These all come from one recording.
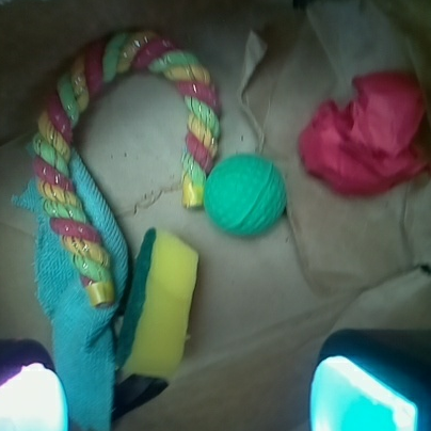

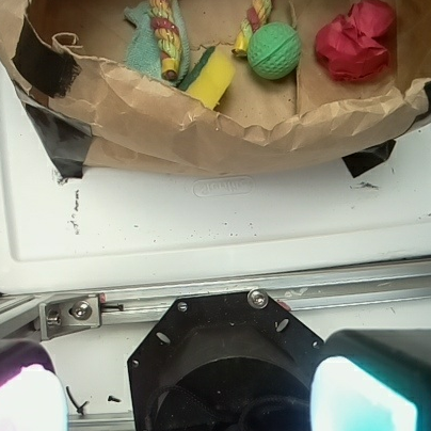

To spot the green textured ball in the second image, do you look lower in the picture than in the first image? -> no
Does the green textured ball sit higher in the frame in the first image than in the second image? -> no
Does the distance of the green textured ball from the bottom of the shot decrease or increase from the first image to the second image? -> increase
